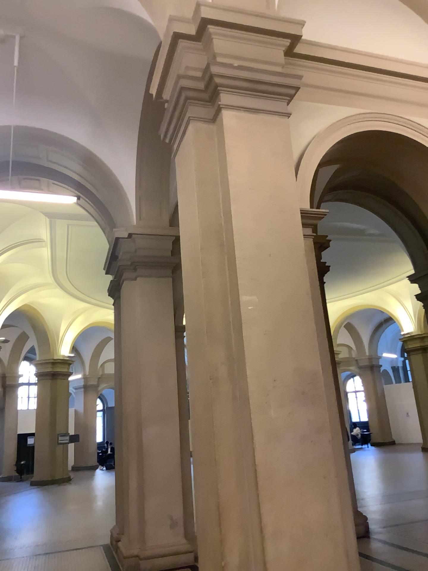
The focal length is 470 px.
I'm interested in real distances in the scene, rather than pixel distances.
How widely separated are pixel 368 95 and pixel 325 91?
1.37 ft

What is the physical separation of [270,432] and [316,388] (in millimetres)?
452

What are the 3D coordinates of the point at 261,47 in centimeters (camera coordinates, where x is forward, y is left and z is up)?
(374, -38, 184)

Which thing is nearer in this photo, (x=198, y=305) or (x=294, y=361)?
(x=294, y=361)

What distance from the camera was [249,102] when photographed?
354cm

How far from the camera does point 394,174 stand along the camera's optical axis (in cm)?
465

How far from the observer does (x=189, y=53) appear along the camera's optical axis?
3.69 m

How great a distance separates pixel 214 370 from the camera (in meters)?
3.09

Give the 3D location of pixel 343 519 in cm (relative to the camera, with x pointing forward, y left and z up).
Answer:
(283, -78, -144)

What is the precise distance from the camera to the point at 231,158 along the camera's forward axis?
3.40 metres

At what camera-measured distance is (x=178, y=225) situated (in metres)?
3.67

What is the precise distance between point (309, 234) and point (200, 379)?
4.36 feet

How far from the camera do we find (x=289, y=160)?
3566 millimetres

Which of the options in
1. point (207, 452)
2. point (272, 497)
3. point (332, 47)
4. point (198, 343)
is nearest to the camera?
point (272, 497)

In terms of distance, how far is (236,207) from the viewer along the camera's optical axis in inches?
130

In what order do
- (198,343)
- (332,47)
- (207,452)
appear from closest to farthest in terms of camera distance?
(207,452), (198,343), (332,47)

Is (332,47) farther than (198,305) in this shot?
Yes

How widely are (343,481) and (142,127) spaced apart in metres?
3.47

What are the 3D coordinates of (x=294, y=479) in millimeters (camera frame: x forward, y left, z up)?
(2812, -483, -1189)

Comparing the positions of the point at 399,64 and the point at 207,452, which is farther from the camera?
the point at 399,64

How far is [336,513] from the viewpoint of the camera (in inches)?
111

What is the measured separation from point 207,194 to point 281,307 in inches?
40.4

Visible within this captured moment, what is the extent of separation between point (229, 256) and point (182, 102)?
4.48 ft
